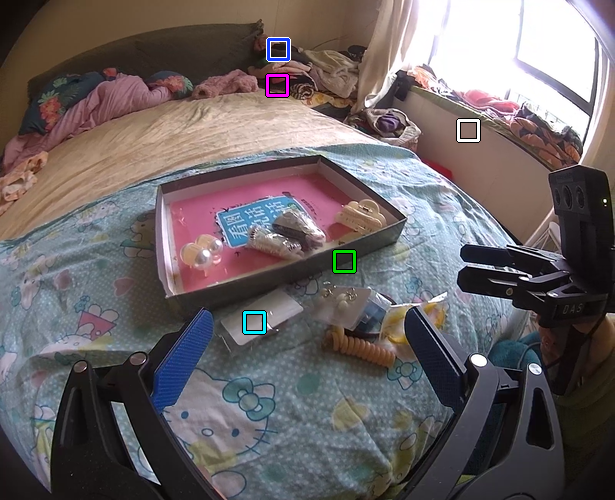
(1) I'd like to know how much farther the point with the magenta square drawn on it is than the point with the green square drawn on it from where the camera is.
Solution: 1127 mm.
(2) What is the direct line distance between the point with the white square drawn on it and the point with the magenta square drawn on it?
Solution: 1410 mm.
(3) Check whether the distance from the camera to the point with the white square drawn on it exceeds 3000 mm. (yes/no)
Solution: No.
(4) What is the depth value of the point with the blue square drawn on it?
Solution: 1434 mm.
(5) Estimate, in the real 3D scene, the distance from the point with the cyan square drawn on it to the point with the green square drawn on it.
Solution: 131 mm.
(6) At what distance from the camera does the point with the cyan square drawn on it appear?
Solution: 196 mm.
